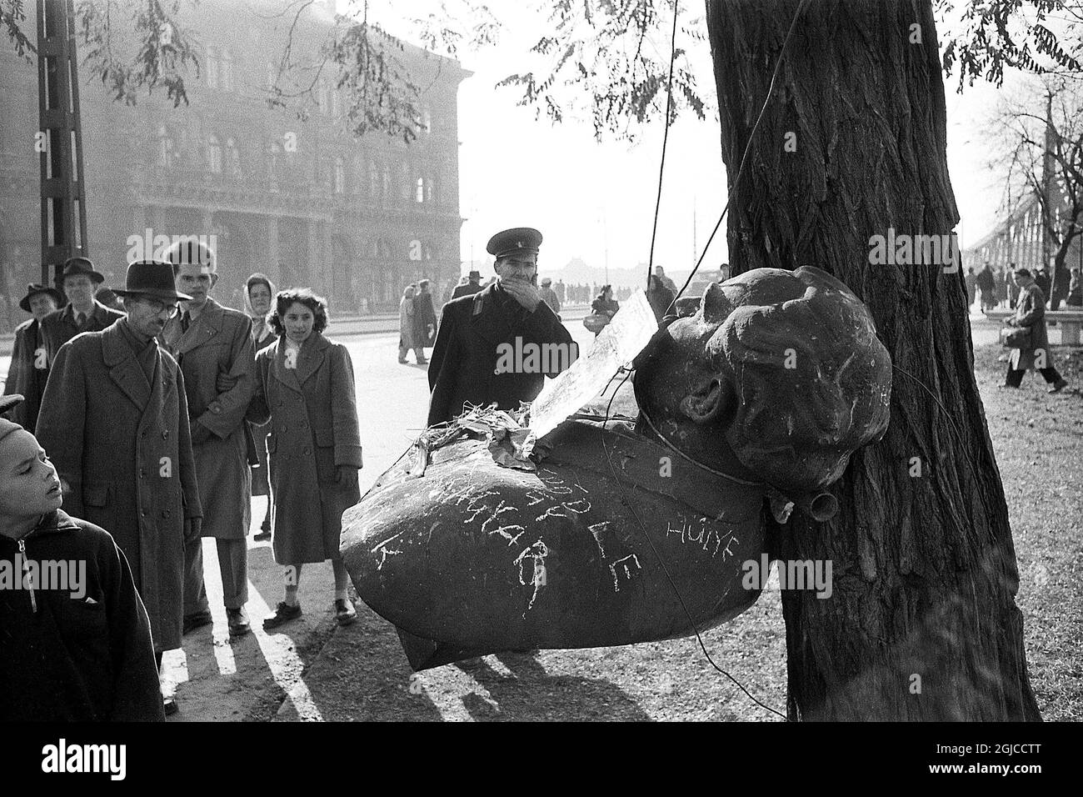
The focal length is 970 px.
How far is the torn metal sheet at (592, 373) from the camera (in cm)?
222.5
